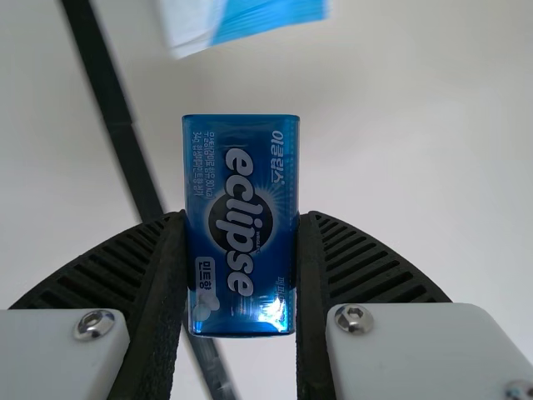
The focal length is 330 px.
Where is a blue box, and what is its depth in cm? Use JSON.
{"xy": [239, 157], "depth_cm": 10.0}
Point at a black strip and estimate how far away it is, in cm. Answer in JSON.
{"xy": [97, 62], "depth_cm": 19.6}
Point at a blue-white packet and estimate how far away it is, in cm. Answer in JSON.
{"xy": [196, 25], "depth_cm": 17.1}
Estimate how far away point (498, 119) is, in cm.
20.2
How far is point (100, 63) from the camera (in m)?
0.20
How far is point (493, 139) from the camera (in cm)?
20.3
